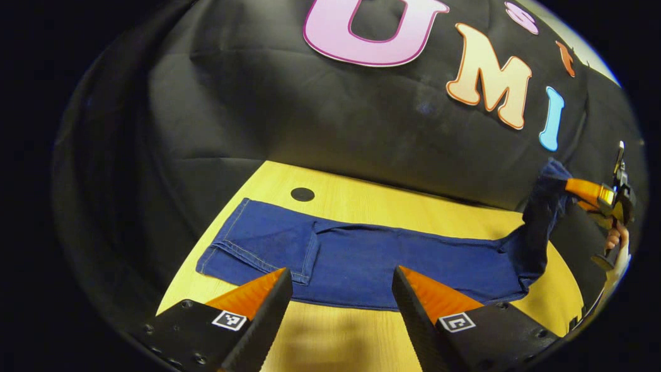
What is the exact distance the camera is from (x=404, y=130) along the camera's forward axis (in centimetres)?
44.5

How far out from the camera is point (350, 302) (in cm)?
22.0

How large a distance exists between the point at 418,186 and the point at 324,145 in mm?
296

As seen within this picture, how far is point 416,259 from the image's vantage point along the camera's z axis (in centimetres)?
31.0

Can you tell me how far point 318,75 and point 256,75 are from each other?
147mm

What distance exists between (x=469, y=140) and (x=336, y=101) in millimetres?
363

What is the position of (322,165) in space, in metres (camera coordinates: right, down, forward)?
(-0.022, -0.062, 0.531)

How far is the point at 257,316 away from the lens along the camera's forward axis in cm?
7.5

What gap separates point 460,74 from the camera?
334 mm

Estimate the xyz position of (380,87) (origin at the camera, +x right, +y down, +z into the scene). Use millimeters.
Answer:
(106, -246, 386)

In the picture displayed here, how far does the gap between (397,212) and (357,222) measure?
0.397ft

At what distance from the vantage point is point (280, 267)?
0.252 meters

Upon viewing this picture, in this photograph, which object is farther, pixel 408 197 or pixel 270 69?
pixel 408 197

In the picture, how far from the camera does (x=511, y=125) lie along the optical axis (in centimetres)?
38.3

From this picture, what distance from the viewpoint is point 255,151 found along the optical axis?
1.663 ft

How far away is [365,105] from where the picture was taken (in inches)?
16.42

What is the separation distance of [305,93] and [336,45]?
0.144 m

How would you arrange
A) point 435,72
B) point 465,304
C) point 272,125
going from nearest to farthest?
point 465,304 < point 435,72 < point 272,125

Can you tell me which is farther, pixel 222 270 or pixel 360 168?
pixel 360 168

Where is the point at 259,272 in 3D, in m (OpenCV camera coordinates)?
(-0.097, 0.130, 0.237)

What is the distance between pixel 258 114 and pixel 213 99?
0.136 metres

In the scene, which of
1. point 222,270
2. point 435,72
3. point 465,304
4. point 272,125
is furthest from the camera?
point 272,125

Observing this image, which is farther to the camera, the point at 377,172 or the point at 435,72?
the point at 377,172
